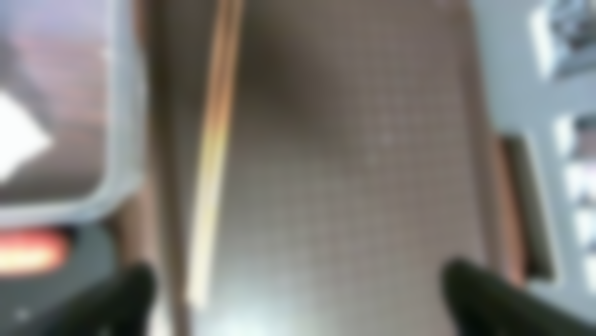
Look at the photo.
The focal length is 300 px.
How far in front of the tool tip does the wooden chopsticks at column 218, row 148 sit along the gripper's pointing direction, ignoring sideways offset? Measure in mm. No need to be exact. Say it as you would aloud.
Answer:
One hundred forty-two millimetres
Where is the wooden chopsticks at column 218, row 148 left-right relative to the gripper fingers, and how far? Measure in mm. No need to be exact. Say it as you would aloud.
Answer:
Sixty-two millimetres to the left
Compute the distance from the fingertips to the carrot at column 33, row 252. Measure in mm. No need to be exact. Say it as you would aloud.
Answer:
One hundred seventy-seven millimetres
